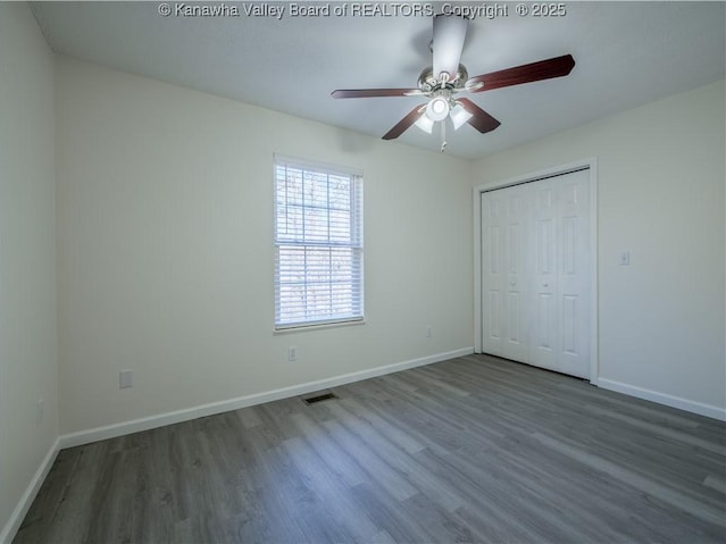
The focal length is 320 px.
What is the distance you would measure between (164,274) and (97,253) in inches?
16.2

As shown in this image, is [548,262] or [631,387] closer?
[631,387]

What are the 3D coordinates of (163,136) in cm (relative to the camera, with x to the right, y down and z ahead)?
(-149, -101, 238)

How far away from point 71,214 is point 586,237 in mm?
4319

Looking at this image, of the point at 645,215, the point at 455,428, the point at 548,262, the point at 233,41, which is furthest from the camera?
the point at 548,262

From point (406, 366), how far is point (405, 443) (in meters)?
1.52

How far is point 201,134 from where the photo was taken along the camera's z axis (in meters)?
2.52

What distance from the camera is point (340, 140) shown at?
318 centimetres

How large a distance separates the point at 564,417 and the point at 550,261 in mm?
1698

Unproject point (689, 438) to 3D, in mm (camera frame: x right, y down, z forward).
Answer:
(2193, 1123, 2148)

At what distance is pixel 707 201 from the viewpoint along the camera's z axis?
2482 mm

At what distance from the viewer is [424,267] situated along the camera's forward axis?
3.80 meters

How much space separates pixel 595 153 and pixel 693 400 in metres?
2.27

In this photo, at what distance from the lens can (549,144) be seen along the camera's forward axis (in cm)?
345

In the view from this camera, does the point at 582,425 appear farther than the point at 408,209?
No

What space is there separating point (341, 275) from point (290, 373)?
1.04 metres

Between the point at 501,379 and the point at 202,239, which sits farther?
the point at 501,379

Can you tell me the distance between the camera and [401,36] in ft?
6.27

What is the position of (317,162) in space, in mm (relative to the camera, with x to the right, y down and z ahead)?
(-435, -1040, 3034)

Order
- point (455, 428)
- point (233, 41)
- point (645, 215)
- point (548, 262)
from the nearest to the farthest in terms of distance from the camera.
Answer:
point (233, 41), point (455, 428), point (645, 215), point (548, 262)

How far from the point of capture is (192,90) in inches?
97.7

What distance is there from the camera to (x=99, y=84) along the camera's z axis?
2.17m

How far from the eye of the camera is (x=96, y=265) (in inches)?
85.0
